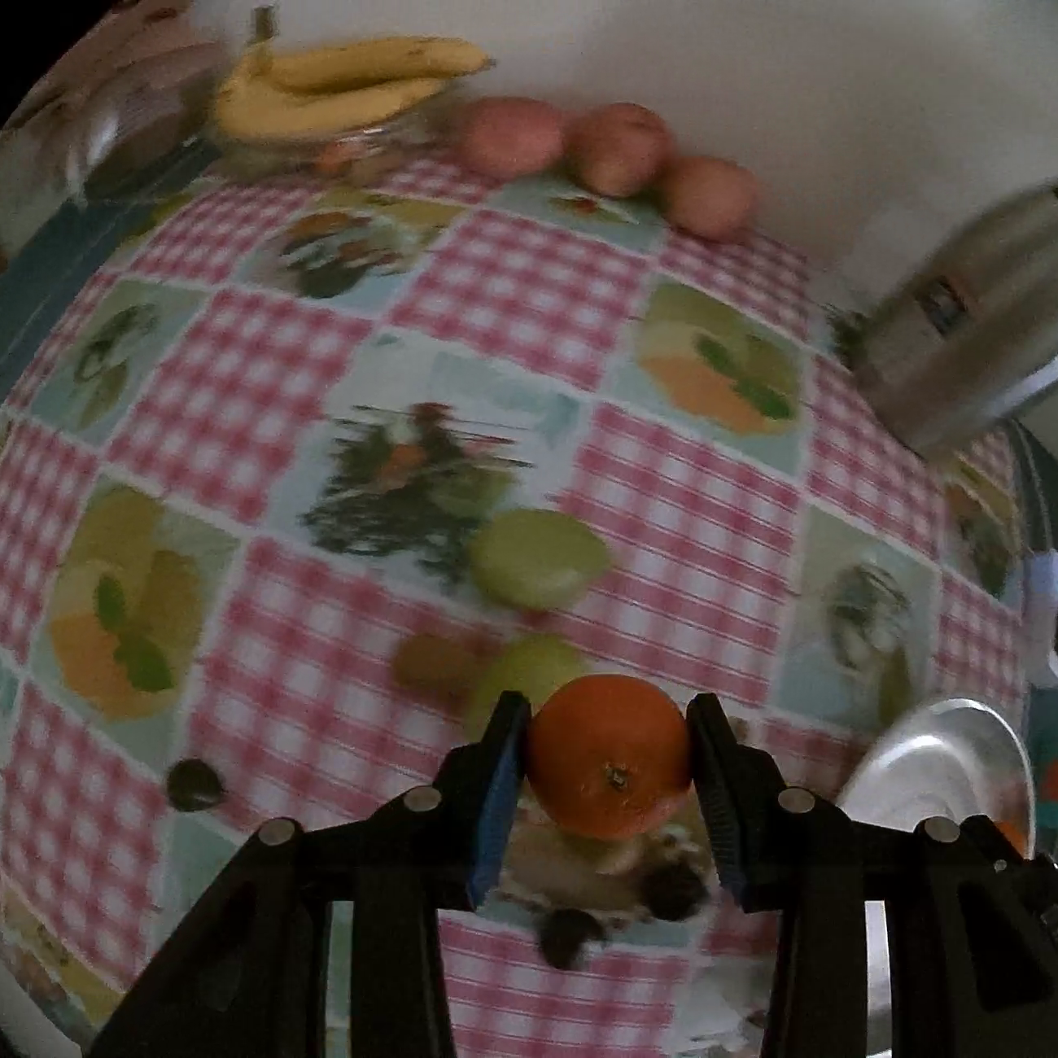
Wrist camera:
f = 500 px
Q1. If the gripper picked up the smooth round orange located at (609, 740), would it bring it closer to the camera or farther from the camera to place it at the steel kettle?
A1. farther

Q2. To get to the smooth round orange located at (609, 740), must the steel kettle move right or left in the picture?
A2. left

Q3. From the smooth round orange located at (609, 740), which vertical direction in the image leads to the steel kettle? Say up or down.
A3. up

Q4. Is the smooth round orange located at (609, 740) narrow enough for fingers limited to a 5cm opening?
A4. yep

